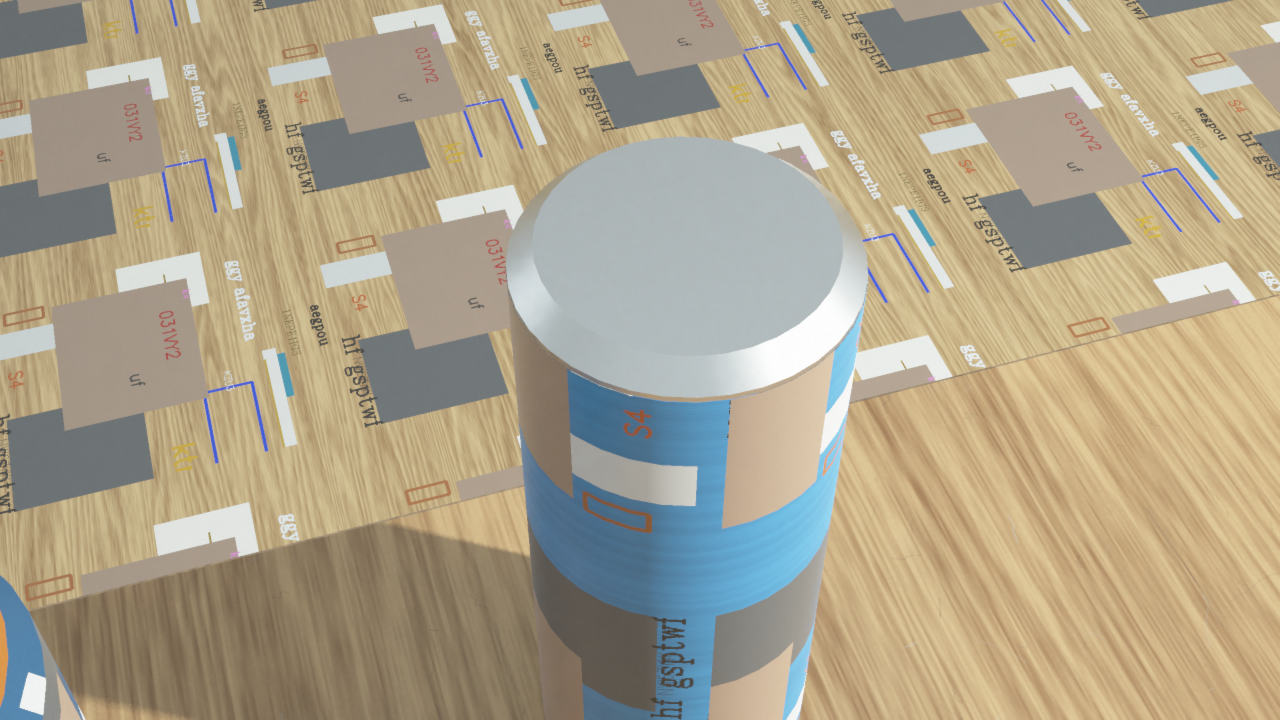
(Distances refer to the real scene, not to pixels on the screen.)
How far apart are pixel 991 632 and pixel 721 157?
148mm

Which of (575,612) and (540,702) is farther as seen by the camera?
(540,702)

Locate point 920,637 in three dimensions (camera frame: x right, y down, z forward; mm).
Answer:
(60, 59, 344)

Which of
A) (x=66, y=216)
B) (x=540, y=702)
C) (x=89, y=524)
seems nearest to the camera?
(x=540, y=702)

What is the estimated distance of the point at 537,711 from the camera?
1.090ft

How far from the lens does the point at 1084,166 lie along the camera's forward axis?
147.0 centimetres

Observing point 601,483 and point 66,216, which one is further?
point 66,216

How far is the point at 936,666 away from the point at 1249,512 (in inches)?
3.38

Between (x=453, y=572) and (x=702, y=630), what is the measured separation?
0.10 m

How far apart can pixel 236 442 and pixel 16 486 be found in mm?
166

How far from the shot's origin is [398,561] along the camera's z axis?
14.03 inches

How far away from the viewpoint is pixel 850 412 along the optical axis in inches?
15.15

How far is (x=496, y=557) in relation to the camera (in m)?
0.36

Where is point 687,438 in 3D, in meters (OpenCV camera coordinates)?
(0.007, 0.011, 0.225)

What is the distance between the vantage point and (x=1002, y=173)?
1464 millimetres

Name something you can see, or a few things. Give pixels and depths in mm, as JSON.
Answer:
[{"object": "can", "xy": [681, 424], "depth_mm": 223}]

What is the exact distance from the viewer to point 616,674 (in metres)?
0.28

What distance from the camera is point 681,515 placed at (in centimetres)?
23.9
